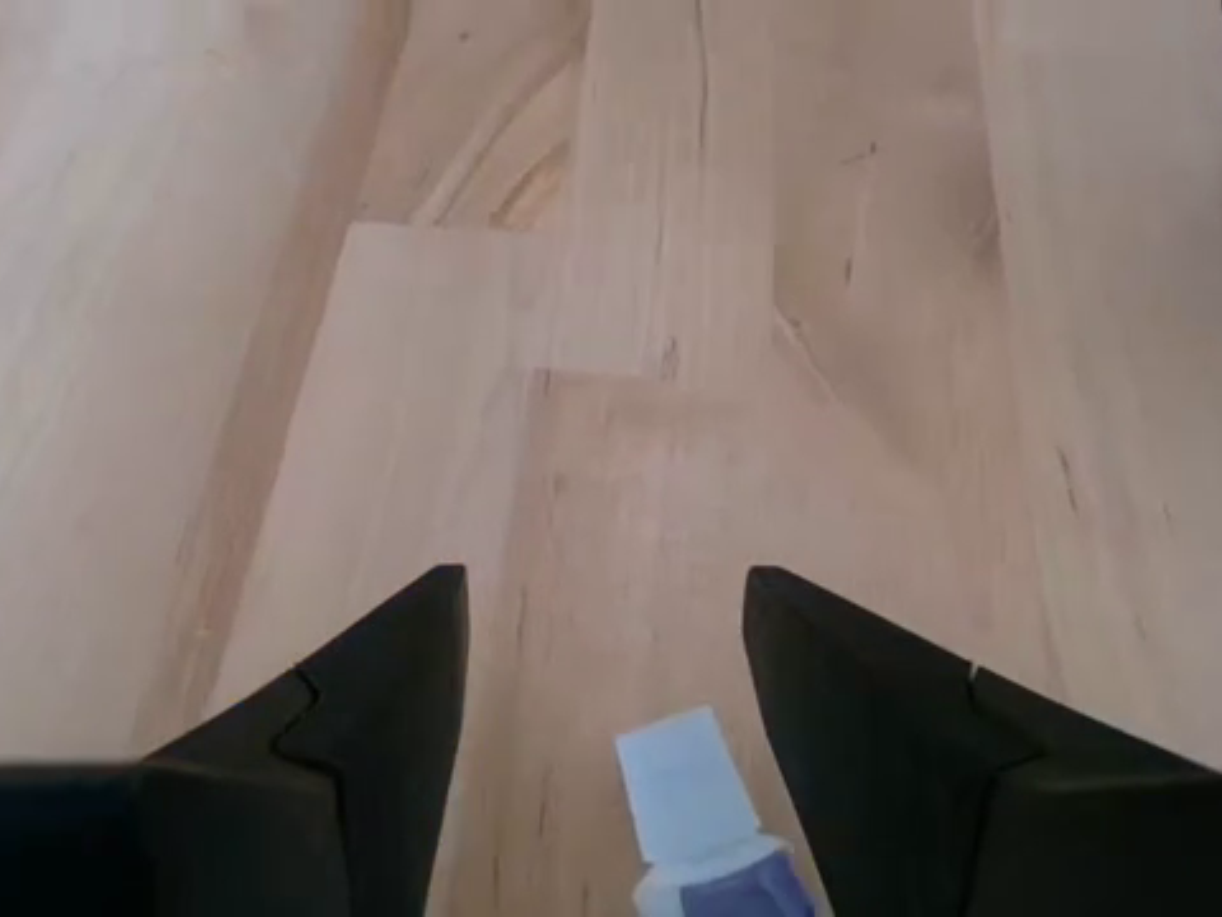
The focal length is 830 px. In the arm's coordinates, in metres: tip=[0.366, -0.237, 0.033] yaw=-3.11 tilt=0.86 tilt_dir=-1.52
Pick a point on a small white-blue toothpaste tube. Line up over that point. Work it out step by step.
Small white-blue toothpaste tube: at (719, 867)
Spot straight below the gripper: (600, 681)
Offset right in the picture ≈ 0.015 m
Offset up in the picture ≈ -0.030 m
Picture right, in the arm's axes = (cos(yaw), sin(yaw)) = (cos(-3.11), sin(-3.11)) = (-1.000, -0.032)
Picture up, in the arm's axes = (-sin(yaw), cos(yaw)) = (0.032, -1.000)
Move = offset right × picture right + offset up × picture up = 0.015 × (-1.000, -0.032) + (-0.030) × (0.032, -1.000) = (-0.016, 0.030) m
Target = tip + move = (0.366, -0.237) + (-0.016, 0.030) = (0.350, -0.207) m
Distance to move = √((-0.016)² + 0.030²) = 0.034 m
Lined up before the move (within 0.02 m)? 0.034 ≥ 0.02, so no
